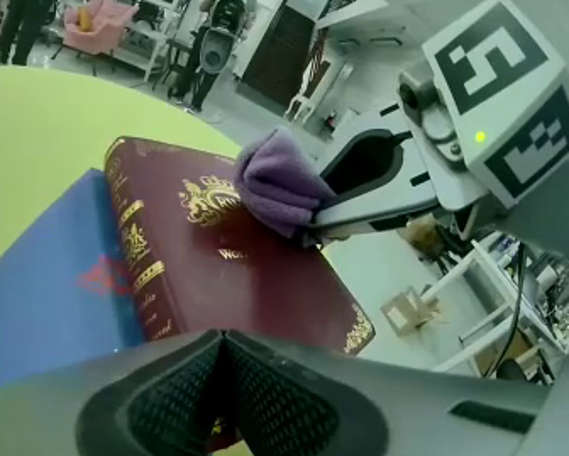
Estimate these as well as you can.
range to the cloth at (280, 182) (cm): 19
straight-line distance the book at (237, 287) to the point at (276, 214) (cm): 7
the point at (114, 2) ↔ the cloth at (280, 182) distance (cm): 396
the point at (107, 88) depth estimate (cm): 34
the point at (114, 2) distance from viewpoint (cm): 204
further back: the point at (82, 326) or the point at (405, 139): point at (405, 139)
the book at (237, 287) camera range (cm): 16
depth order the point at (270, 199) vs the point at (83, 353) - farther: point at (270, 199)
